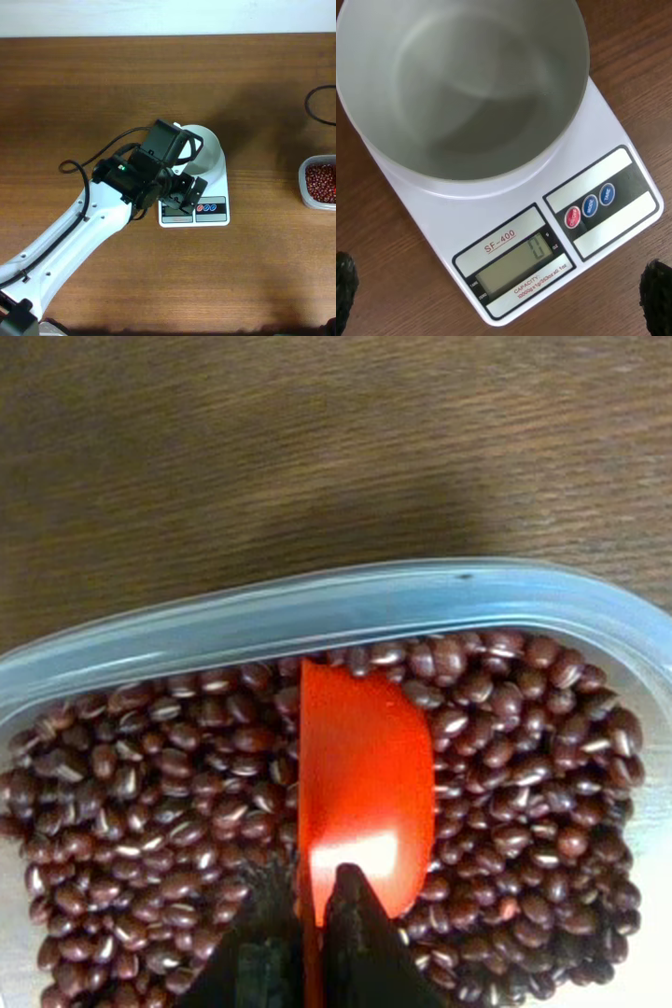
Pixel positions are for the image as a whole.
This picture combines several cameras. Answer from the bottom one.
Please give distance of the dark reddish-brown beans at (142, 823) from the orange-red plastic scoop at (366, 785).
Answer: 2.0 inches
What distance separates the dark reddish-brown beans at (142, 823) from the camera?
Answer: 5.1 inches
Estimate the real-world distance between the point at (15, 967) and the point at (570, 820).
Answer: 5.0 inches
